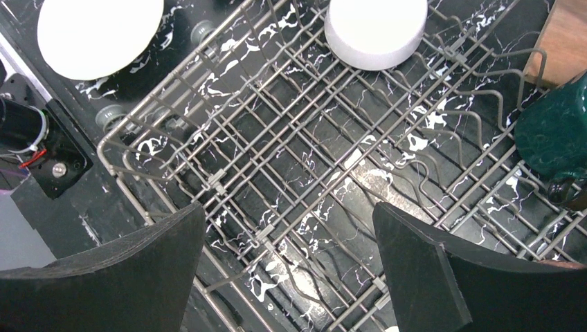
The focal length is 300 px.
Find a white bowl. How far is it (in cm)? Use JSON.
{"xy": [374, 28], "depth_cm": 29.1}
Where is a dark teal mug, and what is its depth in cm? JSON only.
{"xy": [551, 127], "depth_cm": 25.1}
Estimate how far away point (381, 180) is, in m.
0.322
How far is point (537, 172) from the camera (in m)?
0.296
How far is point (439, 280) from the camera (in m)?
0.082
